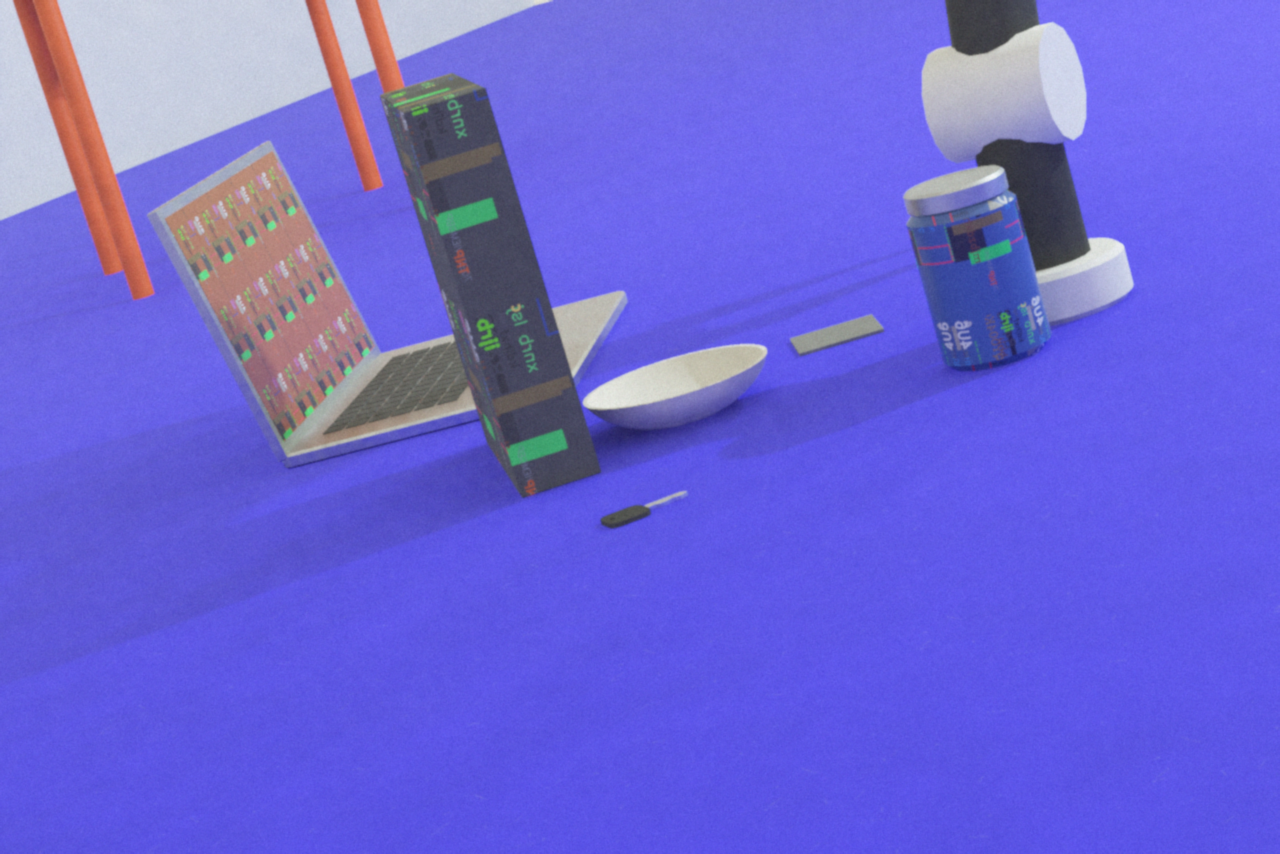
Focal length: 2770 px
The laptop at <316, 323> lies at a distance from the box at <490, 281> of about 0.6 meters.
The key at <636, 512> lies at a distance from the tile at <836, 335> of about 0.4 meters.
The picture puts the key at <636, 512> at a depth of 1.7 meters.
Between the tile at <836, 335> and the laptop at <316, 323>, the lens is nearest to the tile.
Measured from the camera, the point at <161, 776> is 1.4 meters away.
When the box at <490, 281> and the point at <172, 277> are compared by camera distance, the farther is the point at <172, 277>.
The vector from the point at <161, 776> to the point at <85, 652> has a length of 0.3 meters.
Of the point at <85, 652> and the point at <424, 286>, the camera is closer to the point at <85, 652>.
